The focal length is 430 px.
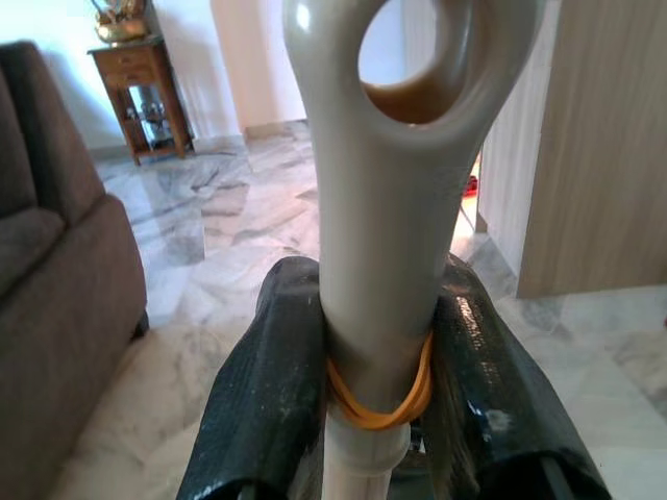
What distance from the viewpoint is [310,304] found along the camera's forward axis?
72mm

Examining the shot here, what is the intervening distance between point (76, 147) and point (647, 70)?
4.262 ft

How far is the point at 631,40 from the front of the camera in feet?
2.905

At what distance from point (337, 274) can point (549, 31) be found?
3.629ft

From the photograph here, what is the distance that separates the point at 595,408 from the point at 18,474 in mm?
1174

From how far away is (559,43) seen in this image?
89.4 cm

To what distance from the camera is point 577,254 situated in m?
1.176

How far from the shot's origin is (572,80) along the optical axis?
92.8 centimetres

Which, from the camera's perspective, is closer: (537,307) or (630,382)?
(630,382)

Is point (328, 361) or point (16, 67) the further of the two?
point (16, 67)

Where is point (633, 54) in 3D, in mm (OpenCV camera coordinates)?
(625, -410, 900)

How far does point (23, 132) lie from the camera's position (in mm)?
905

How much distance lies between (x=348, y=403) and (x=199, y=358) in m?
1.252

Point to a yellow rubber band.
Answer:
(376, 421)

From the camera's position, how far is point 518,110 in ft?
3.741

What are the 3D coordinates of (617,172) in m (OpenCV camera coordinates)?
(0.686, -0.186, 1.039)

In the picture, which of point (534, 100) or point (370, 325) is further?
point (534, 100)

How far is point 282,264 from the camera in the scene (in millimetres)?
91
